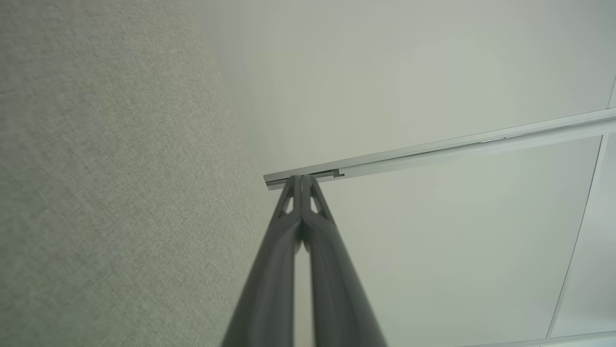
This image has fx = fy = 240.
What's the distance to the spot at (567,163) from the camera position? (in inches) Close to 25.5 inches.
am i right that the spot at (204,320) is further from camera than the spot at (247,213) No.
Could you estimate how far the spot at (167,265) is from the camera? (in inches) The depth is 7.3 inches.
